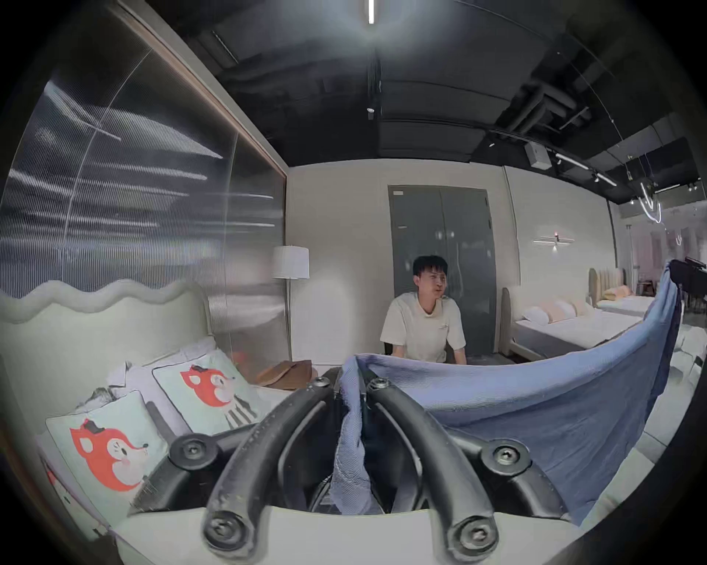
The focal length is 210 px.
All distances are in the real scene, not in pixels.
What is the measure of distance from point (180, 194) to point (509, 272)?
11.719 ft

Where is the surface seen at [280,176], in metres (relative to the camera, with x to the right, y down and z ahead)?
(-0.980, -1.403, 2.431)

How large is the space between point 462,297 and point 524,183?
217.1 centimetres

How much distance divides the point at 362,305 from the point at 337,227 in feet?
3.30

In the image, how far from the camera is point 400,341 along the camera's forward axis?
1.13 metres

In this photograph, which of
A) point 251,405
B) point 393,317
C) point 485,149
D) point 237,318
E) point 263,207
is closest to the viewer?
point 251,405

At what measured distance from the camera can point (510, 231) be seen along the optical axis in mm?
2386

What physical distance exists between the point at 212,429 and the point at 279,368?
1.06 meters

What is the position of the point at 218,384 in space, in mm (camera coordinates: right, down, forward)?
(-544, 413, 662)

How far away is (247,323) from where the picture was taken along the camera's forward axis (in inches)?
66.17

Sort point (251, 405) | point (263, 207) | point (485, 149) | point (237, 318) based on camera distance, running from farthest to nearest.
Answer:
1. point (485, 149)
2. point (263, 207)
3. point (237, 318)
4. point (251, 405)

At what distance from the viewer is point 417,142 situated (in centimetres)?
214.8

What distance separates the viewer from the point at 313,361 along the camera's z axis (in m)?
2.51

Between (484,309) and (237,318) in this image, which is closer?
(237,318)

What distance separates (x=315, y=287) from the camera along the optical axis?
2.52 m

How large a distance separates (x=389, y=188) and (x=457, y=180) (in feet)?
3.23

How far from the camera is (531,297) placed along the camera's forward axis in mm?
2149

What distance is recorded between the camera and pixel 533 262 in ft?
7.65

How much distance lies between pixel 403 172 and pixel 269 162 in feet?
5.58

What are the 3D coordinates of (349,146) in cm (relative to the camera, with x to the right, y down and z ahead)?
(-6.9, -188.4, 251.9)

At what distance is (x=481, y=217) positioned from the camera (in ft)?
7.95

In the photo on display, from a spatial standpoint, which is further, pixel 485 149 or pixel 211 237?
pixel 485 149

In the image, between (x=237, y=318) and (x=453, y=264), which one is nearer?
(x=237, y=318)
